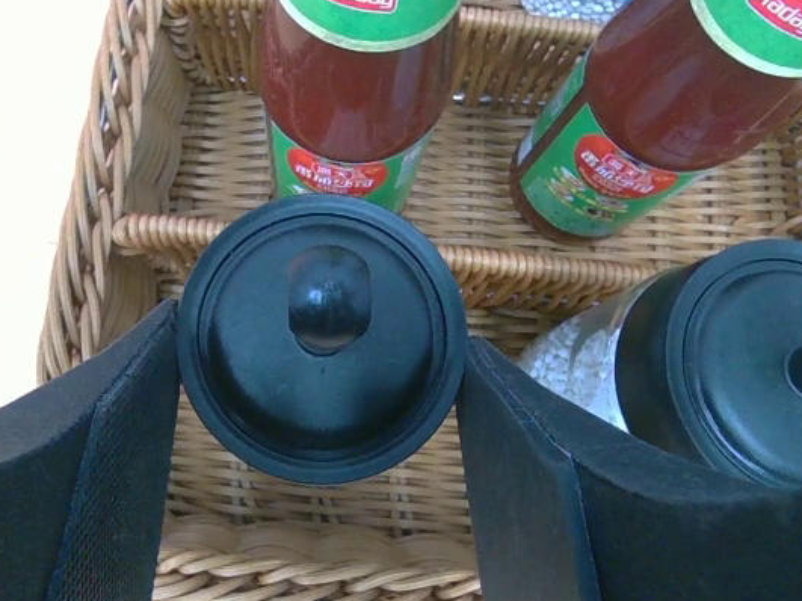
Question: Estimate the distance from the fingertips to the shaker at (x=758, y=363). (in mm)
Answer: 91 millimetres

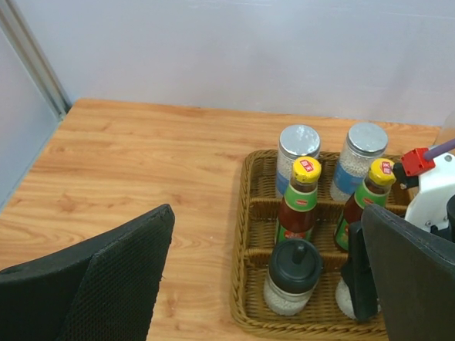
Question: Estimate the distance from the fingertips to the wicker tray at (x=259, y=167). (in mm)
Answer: 433 millimetres

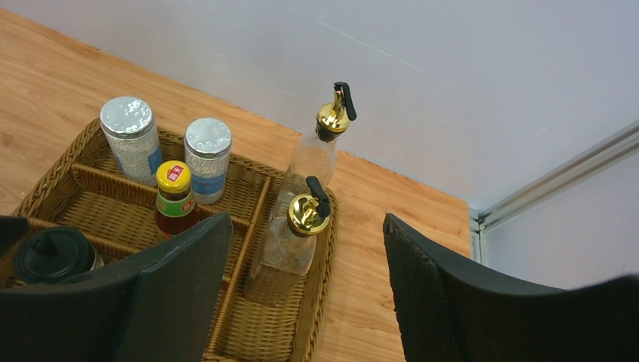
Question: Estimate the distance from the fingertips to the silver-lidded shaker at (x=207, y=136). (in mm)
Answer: 298 millimetres

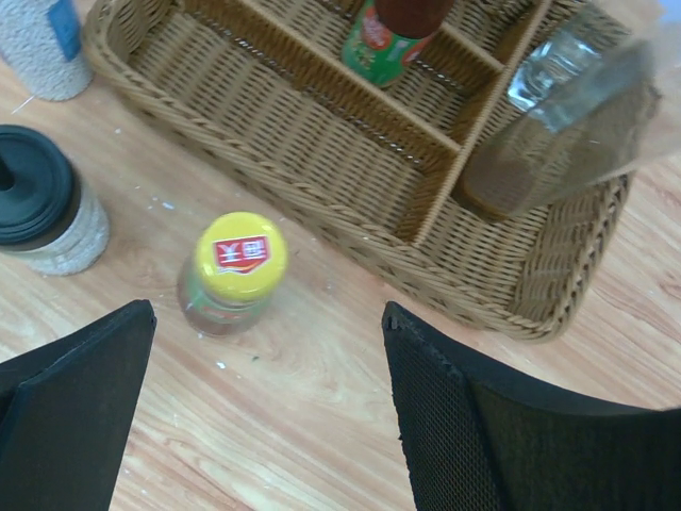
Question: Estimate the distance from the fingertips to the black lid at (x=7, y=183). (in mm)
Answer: 153 millimetres

